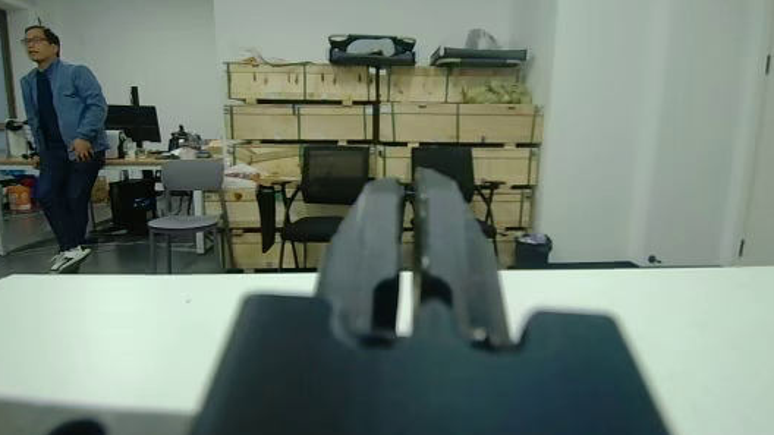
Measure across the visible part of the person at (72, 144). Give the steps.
Actual span ~ 46.5 cm
Opposite edges: (36, 150), (106, 139)
Span in the image = sqrt((106 - 36)**2 + (150 - 139)**2) = 71 px
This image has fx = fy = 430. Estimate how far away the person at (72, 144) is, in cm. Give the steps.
Distance from the camera = focal length * actual span / span in the image = 430 * 46.5 / 71 = 281.6 cm
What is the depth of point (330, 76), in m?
3.078
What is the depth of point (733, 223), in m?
2.704
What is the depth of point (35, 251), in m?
3.422
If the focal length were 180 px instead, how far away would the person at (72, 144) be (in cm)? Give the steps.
Distance from the camera = focal length * actual span / span in the image = 180 * 46.5 / 71 = 117.9 cm
